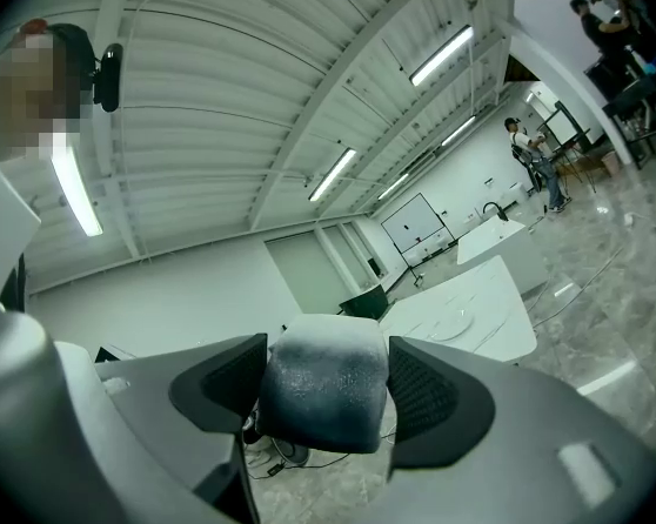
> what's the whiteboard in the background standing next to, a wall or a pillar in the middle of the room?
next to a wall
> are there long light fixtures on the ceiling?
yes, several
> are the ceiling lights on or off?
The ceiling lights are on.
> How far back from the lens is the point at (450, 326)?
0.52 metres
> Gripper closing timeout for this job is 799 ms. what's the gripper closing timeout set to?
The gripper closing timeout is 799 ms.
> In this picture, how far from the camera is the point at (441, 200)?
4.48 metres
